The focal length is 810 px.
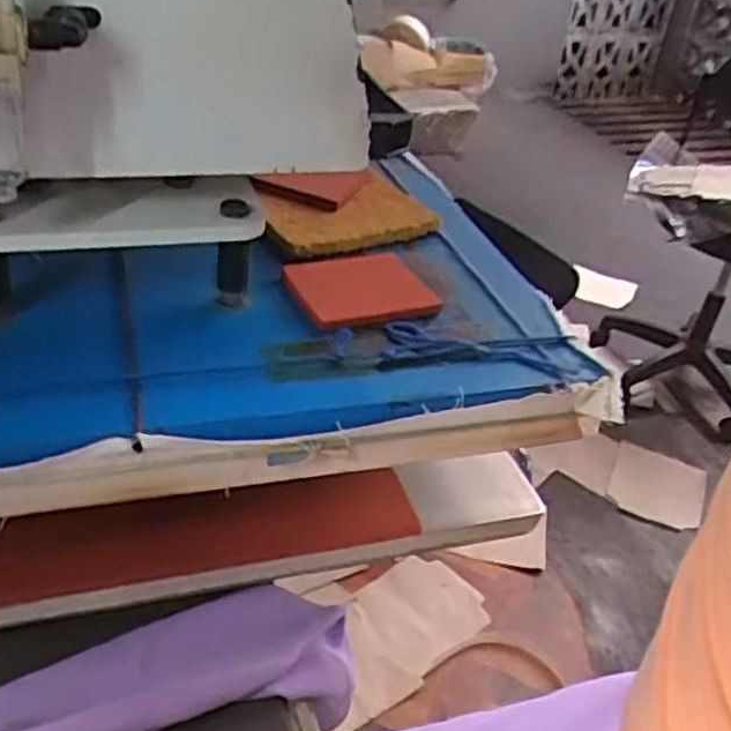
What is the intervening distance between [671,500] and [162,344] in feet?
6.077

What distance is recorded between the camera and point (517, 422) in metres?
0.521

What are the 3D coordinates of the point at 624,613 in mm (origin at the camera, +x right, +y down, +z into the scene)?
(557, 535, 1742)

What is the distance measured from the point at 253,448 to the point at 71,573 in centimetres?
16.1

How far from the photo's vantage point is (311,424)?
46.5cm

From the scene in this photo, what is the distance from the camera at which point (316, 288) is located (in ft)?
1.826

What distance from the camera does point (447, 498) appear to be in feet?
2.013

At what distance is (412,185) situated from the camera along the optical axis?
2.365ft

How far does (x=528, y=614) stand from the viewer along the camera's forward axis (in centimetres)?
174.0

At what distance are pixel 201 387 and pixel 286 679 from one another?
21.6 centimetres

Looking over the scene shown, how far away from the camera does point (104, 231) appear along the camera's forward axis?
476 mm

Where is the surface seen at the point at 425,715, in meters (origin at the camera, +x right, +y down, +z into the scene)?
(0.109, 0.639, 1.455)

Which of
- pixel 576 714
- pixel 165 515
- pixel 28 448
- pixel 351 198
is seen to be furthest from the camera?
pixel 351 198

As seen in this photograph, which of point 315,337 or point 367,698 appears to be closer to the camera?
point 315,337

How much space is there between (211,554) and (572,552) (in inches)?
59.27

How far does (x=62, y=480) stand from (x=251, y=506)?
13.9cm

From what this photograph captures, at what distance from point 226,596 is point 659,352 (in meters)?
2.195

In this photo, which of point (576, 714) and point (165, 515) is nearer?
point (576, 714)

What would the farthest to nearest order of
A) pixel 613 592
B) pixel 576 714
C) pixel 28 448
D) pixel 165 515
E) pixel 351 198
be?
pixel 613 592, pixel 351 198, pixel 165 515, pixel 576 714, pixel 28 448

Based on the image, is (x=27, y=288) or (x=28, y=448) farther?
(x=27, y=288)

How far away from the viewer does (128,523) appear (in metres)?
0.519

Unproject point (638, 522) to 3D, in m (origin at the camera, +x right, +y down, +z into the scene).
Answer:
(0.665, 0.384, 1.984)

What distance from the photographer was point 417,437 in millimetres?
499
